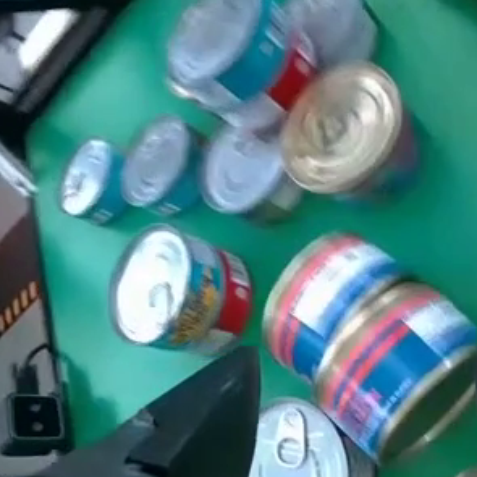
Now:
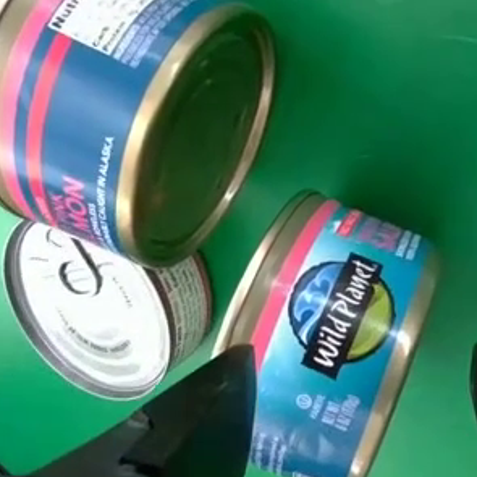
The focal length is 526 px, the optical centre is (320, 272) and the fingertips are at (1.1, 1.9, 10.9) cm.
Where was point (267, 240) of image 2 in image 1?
out of view
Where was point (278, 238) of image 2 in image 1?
out of view
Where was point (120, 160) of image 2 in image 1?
[402, 400]
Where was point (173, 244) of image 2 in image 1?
[390, 457]
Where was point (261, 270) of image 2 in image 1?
out of view
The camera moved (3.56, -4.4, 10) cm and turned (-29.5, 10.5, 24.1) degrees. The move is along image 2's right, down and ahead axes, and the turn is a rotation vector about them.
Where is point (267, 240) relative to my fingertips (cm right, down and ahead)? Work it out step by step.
In image 1: out of view, so can't triangulate
Estimated depth ≈ 13.6 cm
Right of the camera = (x - centre x) · depth / focal length = (267 - 320) · 13.6 / 526 = -1.4 cm
Down from the camera = (y - centre y) · depth / focal length = (240 - 272) · 13.6 / 526 = -0.8 cm
From the fingertips = (right, down, depth) - fingertips = (-1.4, -0.8, 13.6) - (1.1, 1.9, 10.9) = (-2.5, -2.7, 2.7) cm
Between the fingers? no
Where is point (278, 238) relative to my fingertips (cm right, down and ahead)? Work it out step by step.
In image 1: out of view, so can't triangulate
Estimated depth ≈ 13.4 cm
Right of the camera = (x - centre x) · depth / focal length = (278 - 320) · 13.4 / 526 = -1.1 cm
Down from the camera = (y - centre y) · depth / focal length = (238 - 272) · 13.4 / 526 = -0.9 cm
From the fingertips = (right, down, depth) - fingertips = (-1.1, -0.9, 13.4) - (1.1, 1.9, 10.9) = (-2.2, -2.8, 2.5) cm
Between the fingers? no
